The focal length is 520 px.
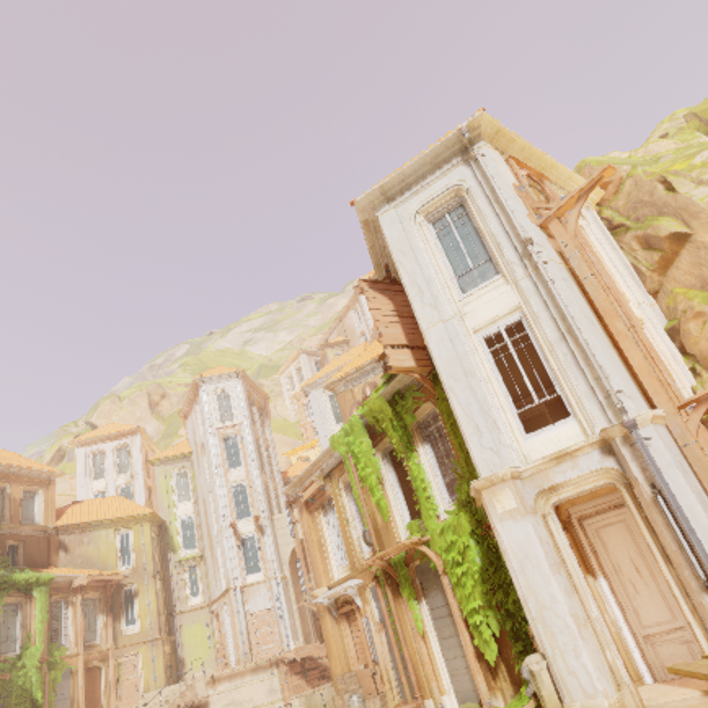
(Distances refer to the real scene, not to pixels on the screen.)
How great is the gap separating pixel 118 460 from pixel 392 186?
143ft

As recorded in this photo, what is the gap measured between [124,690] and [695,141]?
40213mm

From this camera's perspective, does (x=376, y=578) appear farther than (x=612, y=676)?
Yes

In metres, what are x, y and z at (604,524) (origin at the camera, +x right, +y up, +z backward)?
(5.72, -3.94, -12.04)

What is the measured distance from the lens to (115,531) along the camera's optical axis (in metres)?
36.1

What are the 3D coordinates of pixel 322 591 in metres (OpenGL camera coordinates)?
(-1.28, -9.38, -20.17)

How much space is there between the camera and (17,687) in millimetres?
26157

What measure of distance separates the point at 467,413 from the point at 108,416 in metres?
61.2

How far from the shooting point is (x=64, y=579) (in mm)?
31247

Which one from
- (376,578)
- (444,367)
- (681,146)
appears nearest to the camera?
(444,367)

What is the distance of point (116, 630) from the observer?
1292 inches

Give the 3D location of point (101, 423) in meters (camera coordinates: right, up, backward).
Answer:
(-30.80, -8.56, -62.27)

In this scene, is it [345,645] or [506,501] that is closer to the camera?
[506,501]

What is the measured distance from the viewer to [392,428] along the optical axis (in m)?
17.1

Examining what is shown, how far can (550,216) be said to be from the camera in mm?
12287

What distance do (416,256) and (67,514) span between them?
34222 mm

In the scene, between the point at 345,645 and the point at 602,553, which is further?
the point at 345,645

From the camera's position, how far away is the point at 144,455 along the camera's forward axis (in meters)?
49.9

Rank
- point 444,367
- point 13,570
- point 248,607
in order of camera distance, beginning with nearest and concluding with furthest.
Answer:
point 444,367 → point 13,570 → point 248,607

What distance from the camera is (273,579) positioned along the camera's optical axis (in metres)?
34.1

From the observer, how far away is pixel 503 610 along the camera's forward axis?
12.5m

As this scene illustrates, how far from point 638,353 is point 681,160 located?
8.17 meters

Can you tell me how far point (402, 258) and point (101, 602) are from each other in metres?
32.3
